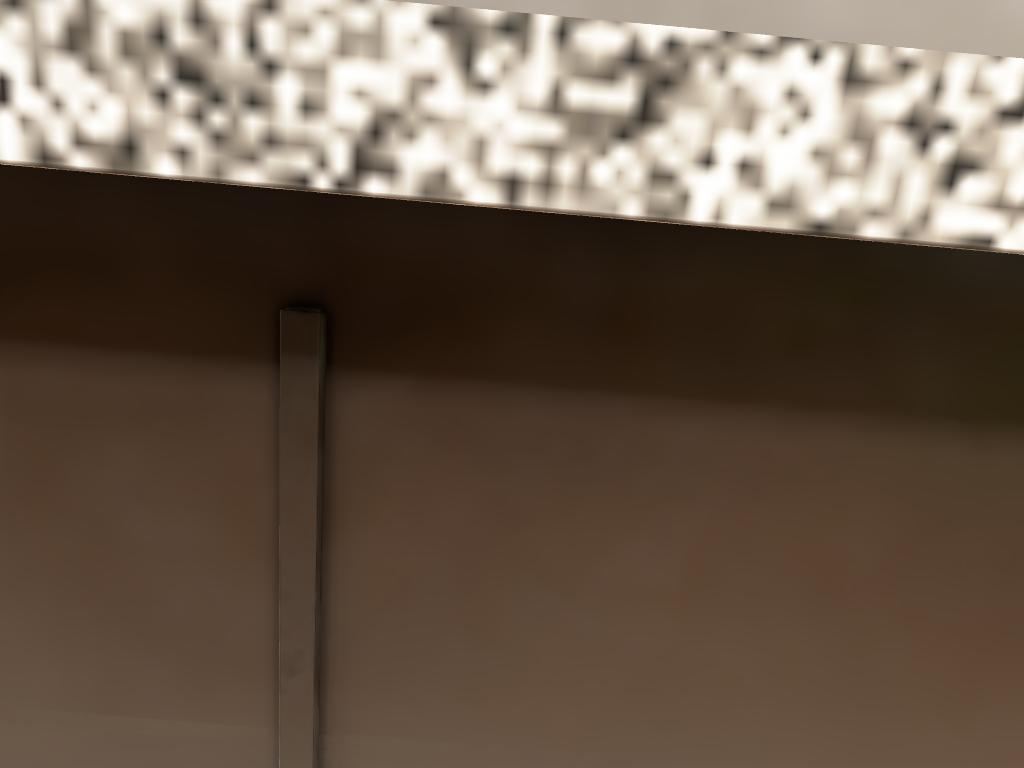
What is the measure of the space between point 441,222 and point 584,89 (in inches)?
6.80

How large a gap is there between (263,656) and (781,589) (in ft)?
1.17

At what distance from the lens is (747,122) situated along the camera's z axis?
25.6 cm

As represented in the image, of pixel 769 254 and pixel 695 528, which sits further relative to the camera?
pixel 695 528

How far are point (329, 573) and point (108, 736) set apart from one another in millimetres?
212

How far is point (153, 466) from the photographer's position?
0.45m

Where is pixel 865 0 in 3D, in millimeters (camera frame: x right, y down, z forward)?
(123, -133, 246)

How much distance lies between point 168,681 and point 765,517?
0.42 meters

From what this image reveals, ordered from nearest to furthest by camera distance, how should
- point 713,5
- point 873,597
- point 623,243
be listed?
point 713,5 < point 623,243 < point 873,597

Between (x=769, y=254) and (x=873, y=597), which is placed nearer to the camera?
(x=769, y=254)

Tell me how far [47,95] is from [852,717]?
581mm

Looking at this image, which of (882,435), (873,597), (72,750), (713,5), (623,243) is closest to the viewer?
(713,5)

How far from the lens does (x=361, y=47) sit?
251 mm

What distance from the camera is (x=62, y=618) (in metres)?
0.48

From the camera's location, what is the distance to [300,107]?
0.842 ft

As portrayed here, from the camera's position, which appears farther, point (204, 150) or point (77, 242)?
point (77, 242)

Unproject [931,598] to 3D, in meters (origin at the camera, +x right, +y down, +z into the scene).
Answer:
(0.279, 0.143, 0.472)

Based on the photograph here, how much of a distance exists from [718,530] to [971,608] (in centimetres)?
18.2

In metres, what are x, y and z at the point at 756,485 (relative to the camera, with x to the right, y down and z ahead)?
(0.156, 0.065, 0.452)

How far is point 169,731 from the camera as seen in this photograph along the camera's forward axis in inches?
19.88

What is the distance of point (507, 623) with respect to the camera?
48.0cm

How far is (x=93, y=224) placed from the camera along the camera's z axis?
415 mm

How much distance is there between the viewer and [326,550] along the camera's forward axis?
0.47m
